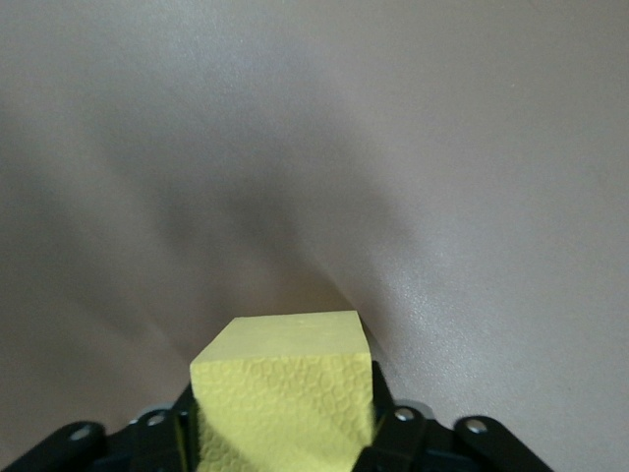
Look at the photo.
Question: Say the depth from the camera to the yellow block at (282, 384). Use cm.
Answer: About 12.2 centimeters.

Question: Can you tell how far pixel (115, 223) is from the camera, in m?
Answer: 0.190 meters, roughly.

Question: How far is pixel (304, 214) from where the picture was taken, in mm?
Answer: Close to 185 millimeters.

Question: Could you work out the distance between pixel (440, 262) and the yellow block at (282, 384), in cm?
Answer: 9.9 centimeters

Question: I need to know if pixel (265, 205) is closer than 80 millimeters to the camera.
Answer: No

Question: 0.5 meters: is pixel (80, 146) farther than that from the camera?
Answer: No

